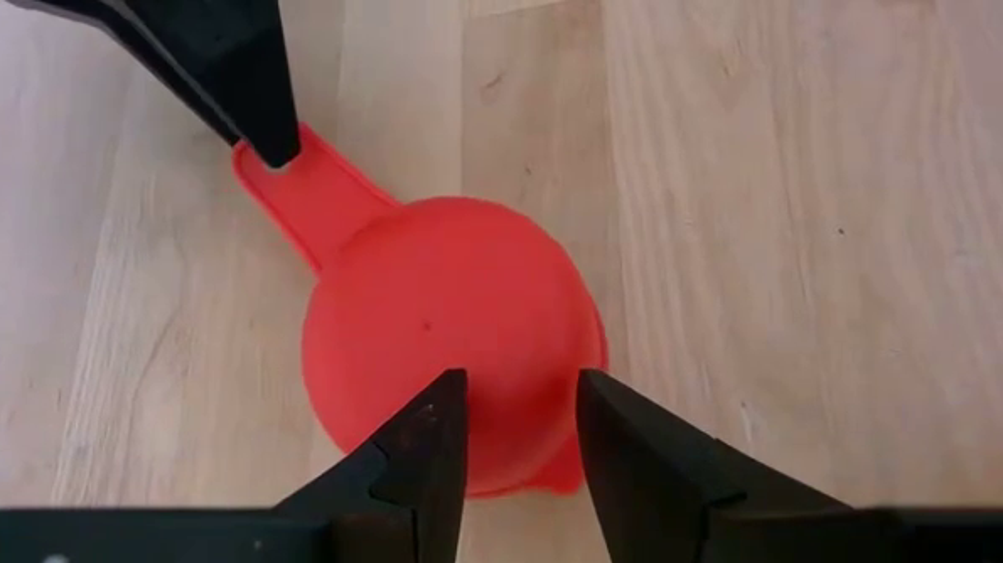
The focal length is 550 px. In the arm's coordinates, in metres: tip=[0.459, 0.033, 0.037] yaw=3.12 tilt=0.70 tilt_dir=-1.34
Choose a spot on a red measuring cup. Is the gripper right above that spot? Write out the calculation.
Red measuring cup: at (449, 292)
Where the gripper would land: (525, 403)
Offset right in the image ≈ -0.015 m
Offset up in the image ≈ 0.023 m
Image right, in the arm's axes = (cos(yaw), sin(yaw)) = (cos(3.12), sin(3.12)) = (-1.000, 0.022)
Image up, in the arm's axes = (-sin(yaw), cos(yaw)) = (-0.022, -1.000)
Move = offset right · image right + offset up · image up = -0.015 · (-1.000, 0.022) + 0.023 · (-0.022, -1.000) = (0.014, -0.023) m
Target = tip + move = (0.459, 0.033) + (0.014, -0.023) = (0.473, 0.010) m
Length of the move = √(0.014² + (-0.023)²) = 0.027 m
Lined up (within 0.02 m)? 0.027 ≥ 0.02, so no
